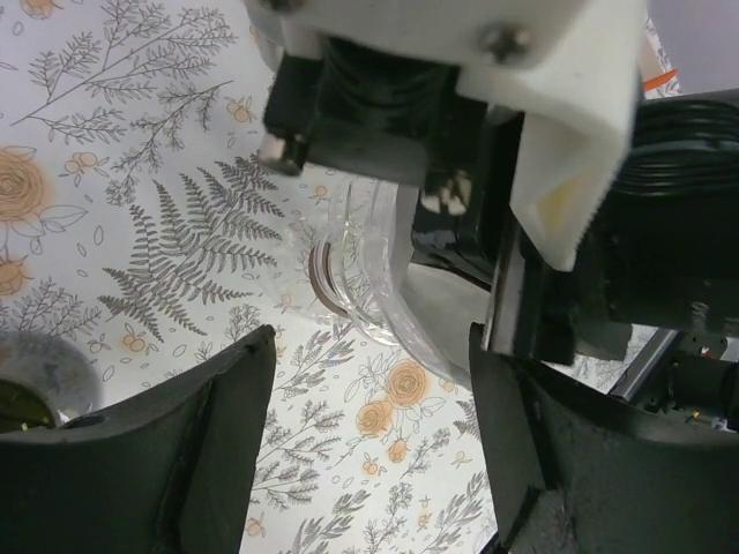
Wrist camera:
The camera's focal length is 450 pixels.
Question: Which is farther out, the spot at <564, 474> or the spot at <129, 394>?
Answer: I think the spot at <129, 394>.

Question: Does the camera see the spot at <673, 192> at a greater distance than the spot at <91, 324>? Answer yes or no.
Answer: No

Question: How much is the distance from the spot at <341, 509> to the spot at <673, 192>? Use centimeters.
Answer: The distance is about 35.2 cm.

Question: How far would I have to move to get from the spot at <564, 474> to the spot at <91, 324> in a straight line? Use centimeters.
Answer: Straight line: 30.6 cm.

